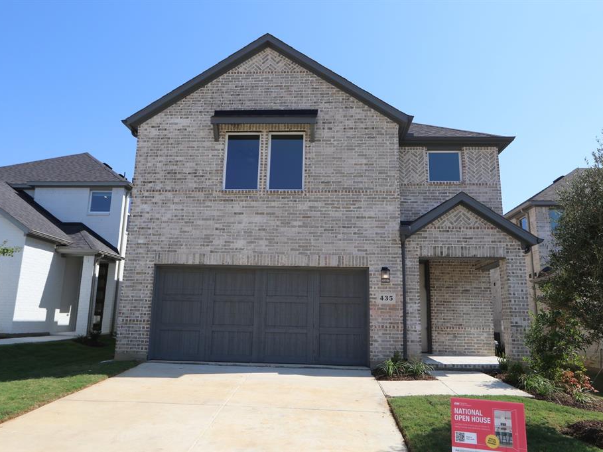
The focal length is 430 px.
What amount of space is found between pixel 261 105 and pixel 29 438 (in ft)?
30.8

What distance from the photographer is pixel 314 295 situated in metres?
11.2

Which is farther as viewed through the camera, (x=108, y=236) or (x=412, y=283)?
(x=108, y=236)

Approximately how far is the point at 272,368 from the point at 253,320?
1.32 metres

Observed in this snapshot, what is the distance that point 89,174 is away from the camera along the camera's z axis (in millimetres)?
19898

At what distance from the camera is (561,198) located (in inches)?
269

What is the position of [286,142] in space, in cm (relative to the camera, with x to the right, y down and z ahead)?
(-41, -233, 1206)

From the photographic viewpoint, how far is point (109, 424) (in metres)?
6.11

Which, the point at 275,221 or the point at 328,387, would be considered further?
the point at 275,221

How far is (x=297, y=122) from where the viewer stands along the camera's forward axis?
11640mm

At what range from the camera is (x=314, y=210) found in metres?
11.4

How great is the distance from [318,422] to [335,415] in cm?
43

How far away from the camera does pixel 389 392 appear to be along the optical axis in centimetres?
830

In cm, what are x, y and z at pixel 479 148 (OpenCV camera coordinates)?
(529, -229, 1280)

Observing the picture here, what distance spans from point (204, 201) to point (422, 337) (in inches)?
300

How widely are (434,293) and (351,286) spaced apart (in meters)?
3.14

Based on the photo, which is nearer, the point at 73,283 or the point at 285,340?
the point at 285,340

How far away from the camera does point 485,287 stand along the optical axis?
42.2 ft

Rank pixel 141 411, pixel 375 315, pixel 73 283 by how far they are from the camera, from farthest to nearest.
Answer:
1. pixel 73 283
2. pixel 375 315
3. pixel 141 411

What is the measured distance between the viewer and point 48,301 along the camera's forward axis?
16478 mm

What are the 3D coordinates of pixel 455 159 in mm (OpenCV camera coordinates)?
(4601, -1996, 12909)

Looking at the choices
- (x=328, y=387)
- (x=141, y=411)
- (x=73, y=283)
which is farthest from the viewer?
(x=73, y=283)

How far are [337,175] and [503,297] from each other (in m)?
5.23
